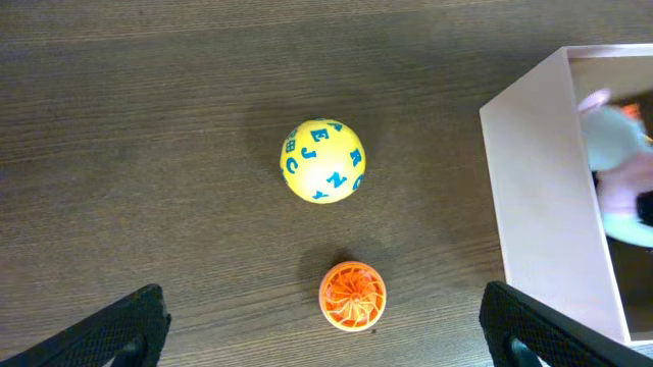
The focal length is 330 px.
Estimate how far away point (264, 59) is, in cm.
31.1
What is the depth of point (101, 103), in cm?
29.1
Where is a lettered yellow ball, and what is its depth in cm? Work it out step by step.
Pixel: (322, 162)
Edges: (303, 122), (341, 198)
Size in the image = √((341 - 303)² + (198 - 122)²) = 85 px
Actual size ≈ 6.2 cm
Distance = focal length · actual size / size in the image = 330 · 6.2 / 85 = 24.1 cm
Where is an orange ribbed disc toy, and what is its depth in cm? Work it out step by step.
Pixel: (352, 289)
Edges: (353, 261), (353, 330)
Size in the image = 330 - 261 = 69 px
Actual size ≈ 5.1 cm
Distance = focal length · actual size / size in the image = 330 · 5.1 / 69 = 24.4 cm
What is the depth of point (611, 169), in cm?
25.8
